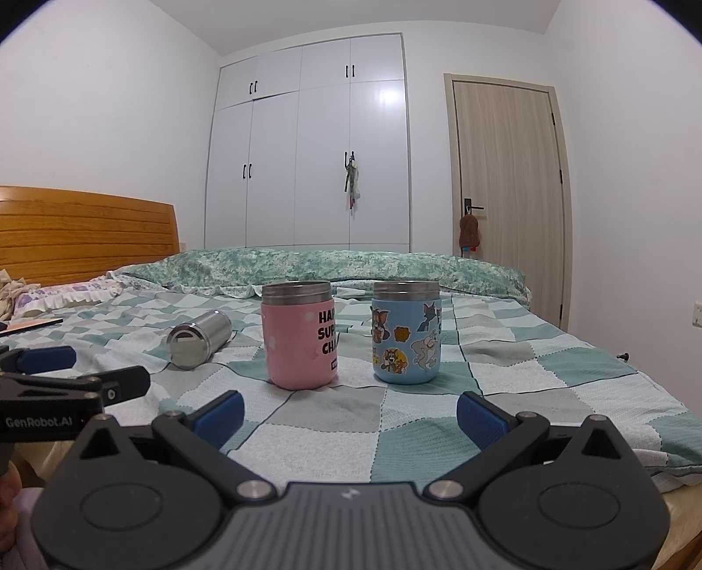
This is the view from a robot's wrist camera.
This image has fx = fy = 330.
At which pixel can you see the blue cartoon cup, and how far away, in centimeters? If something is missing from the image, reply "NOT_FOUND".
(x=406, y=331), 34.1cm
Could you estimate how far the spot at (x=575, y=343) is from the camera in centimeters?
Looks like 39.5cm.
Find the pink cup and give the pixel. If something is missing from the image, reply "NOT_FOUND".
(x=299, y=336)
